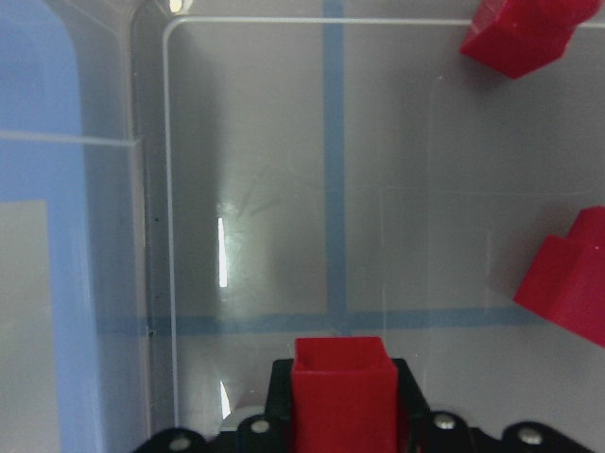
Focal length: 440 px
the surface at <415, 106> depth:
8.3 in.
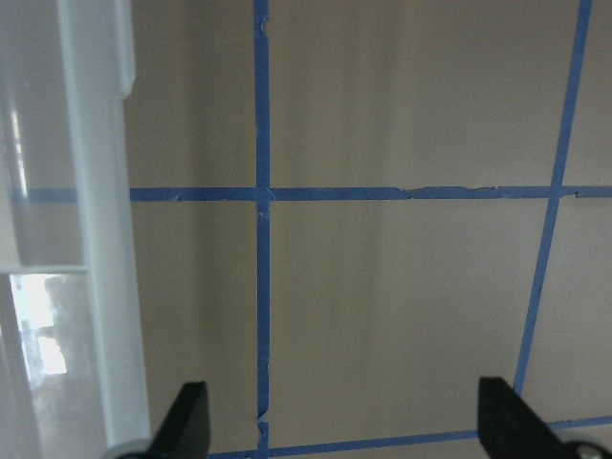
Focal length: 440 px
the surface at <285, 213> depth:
13.3 in.
